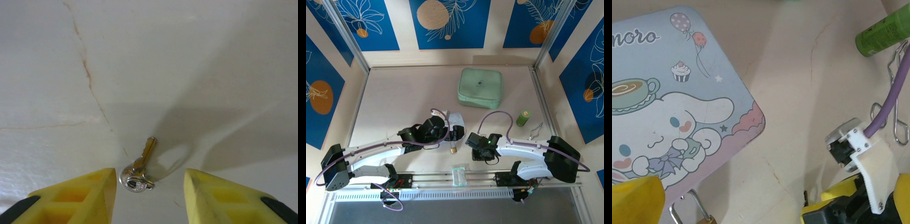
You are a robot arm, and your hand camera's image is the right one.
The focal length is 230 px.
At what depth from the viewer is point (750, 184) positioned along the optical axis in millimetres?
265

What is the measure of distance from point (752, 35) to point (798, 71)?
0.282 feet

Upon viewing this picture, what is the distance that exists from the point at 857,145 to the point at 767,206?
0.13 meters

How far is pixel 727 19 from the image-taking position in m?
0.30

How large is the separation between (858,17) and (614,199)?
503mm

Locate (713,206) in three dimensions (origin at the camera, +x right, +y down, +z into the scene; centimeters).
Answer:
(-4.8, 9.5, 24.2)

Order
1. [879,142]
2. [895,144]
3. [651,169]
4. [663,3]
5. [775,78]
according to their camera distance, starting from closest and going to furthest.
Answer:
[651,169]
[879,142]
[663,3]
[775,78]
[895,144]

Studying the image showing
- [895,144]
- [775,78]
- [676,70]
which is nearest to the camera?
[676,70]

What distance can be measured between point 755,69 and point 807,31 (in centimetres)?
13.0

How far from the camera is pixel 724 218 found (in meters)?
0.24

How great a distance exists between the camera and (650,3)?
259 millimetres

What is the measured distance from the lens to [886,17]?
37.4 cm

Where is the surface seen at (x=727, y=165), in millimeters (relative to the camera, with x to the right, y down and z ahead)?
(-37, 58, 258)

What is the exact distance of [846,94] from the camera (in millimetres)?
378

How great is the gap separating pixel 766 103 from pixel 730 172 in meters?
0.10

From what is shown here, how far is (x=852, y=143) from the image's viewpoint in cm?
20.0

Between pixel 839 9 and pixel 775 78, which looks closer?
pixel 775 78

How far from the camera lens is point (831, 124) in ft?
1.13

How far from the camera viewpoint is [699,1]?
0.946 ft

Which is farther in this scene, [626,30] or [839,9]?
[839,9]

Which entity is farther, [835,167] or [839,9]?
[839,9]

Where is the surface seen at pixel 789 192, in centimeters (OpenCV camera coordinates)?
(3.5, 9.8, 28.5)
